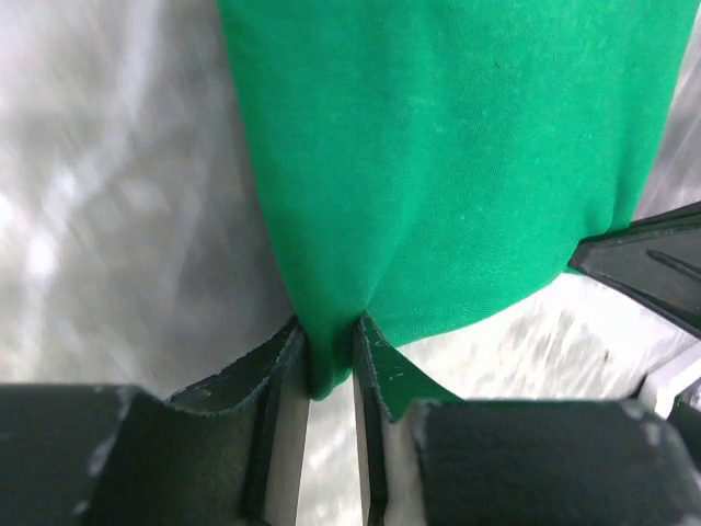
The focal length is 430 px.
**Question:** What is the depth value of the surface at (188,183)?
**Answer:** about 4.4 inches

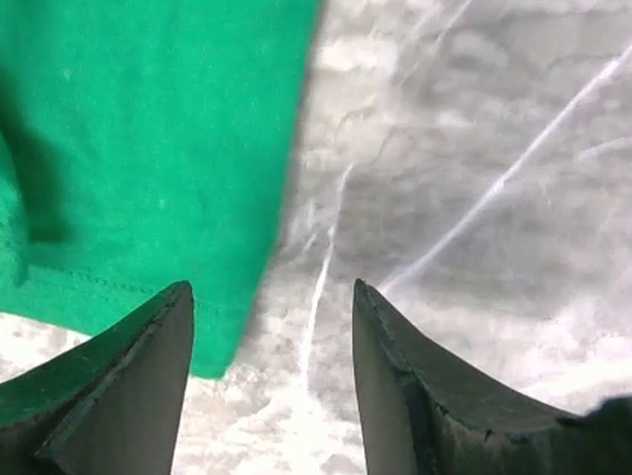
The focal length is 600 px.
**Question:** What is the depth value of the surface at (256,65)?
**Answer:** about 6.2 inches

